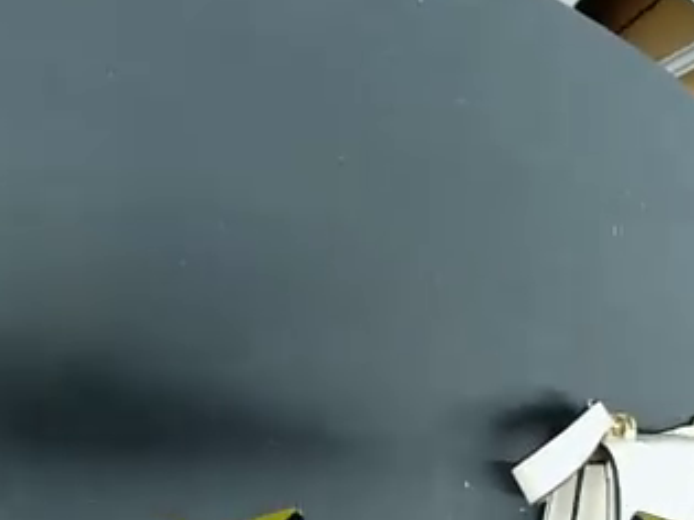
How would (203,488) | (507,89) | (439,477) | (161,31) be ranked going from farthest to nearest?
(507,89) → (161,31) → (439,477) → (203,488)

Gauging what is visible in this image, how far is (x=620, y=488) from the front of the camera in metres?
0.162

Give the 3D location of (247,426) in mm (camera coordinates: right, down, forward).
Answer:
(-45, 68, 190)

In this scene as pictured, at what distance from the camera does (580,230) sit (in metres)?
0.259

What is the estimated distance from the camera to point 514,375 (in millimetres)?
224

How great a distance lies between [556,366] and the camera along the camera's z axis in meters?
0.231

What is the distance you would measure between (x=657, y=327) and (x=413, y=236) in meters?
0.182

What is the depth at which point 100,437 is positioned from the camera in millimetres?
173

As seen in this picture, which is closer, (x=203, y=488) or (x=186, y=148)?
(x=203, y=488)

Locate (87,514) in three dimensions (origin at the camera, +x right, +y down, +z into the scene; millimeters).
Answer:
(-124, 100, 162)

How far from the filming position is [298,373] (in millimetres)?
200

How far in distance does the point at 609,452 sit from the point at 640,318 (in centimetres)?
11.9

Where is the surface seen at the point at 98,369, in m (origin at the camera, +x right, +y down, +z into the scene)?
(-0.112, 0.040, 0.181)

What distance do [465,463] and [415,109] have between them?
190mm

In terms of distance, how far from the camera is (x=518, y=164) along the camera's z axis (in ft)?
0.850

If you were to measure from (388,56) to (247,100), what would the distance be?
0.085 meters

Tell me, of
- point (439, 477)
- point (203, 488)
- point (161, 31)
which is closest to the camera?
point (203, 488)

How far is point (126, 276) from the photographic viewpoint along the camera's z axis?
0.194 m

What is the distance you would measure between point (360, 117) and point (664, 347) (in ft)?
0.799

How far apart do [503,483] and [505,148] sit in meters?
0.189

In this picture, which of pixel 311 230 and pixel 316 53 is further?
pixel 316 53

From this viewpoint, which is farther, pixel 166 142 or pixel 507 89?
pixel 507 89

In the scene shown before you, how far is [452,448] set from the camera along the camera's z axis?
207 mm
